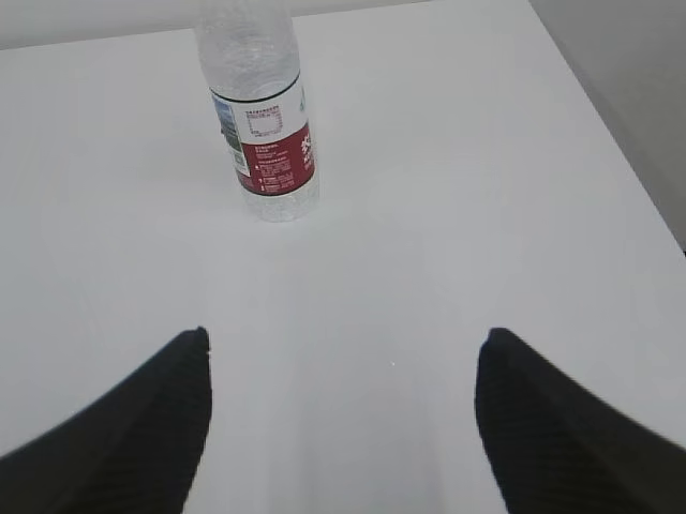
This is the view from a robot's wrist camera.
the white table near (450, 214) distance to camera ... 0.427 m
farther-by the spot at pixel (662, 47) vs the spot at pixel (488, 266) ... 0.312 m
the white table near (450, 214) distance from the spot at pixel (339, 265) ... 0.102 m
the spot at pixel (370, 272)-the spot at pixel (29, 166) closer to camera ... the spot at pixel (370, 272)
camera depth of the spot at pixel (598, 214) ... 0.421 m
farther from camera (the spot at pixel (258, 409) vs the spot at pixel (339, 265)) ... the spot at pixel (339, 265)
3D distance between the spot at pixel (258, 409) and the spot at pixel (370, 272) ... 0.127 m
